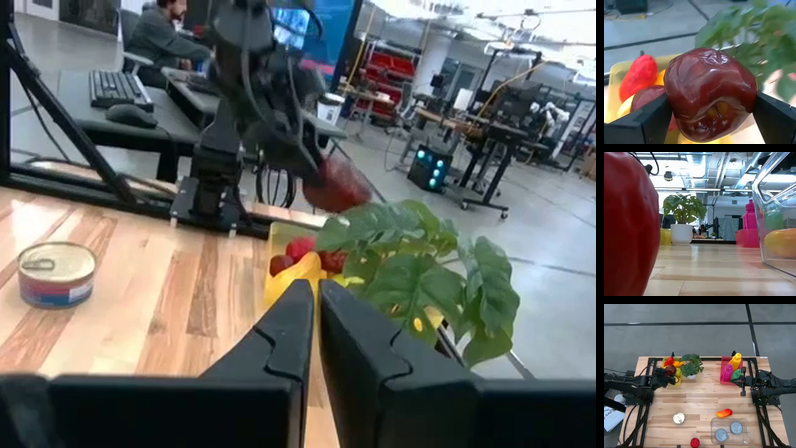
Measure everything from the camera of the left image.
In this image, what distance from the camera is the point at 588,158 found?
5.88 meters

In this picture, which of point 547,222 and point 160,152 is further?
point 547,222

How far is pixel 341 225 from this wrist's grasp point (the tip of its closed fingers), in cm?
32.9

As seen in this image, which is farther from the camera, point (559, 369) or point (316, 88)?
point (559, 369)

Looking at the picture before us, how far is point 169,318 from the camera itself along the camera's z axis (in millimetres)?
498

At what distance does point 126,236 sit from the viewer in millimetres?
634

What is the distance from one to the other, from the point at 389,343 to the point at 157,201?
2.372ft

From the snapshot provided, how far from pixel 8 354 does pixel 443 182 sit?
4.99m

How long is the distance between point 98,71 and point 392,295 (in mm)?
1290

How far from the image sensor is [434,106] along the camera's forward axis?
5.60 metres

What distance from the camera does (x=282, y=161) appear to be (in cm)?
47.4

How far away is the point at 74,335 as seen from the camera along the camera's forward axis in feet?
1.39

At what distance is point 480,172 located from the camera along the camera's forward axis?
5.02 m

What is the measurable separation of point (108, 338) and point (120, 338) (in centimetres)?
1.2

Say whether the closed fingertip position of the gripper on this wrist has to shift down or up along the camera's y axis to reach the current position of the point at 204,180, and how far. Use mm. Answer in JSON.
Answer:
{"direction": "up", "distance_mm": 96}

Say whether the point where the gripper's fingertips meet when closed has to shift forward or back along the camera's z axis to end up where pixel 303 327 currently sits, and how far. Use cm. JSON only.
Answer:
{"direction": "back", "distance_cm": 3.4}

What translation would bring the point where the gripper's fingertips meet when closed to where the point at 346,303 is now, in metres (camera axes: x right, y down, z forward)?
(0.006, -0.002, -0.021)

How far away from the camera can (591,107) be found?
5641mm

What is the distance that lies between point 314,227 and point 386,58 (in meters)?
5.33

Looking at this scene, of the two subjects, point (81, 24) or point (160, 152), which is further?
point (81, 24)

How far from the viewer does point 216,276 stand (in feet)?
2.00

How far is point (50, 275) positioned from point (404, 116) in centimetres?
579.3

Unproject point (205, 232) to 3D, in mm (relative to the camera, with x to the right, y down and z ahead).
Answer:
(-169, 15, 725)

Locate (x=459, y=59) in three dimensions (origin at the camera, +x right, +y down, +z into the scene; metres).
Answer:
(2.158, -2.200, 5.505)

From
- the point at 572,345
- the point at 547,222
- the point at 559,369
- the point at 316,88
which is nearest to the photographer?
the point at 316,88

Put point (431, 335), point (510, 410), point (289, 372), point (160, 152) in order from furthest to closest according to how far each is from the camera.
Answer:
1. point (160, 152)
2. point (431, 335)
3. point (289, 372)
4. point (510, 410)

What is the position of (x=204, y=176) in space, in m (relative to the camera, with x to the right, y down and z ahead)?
(-0.168, -0.085, 0.714)
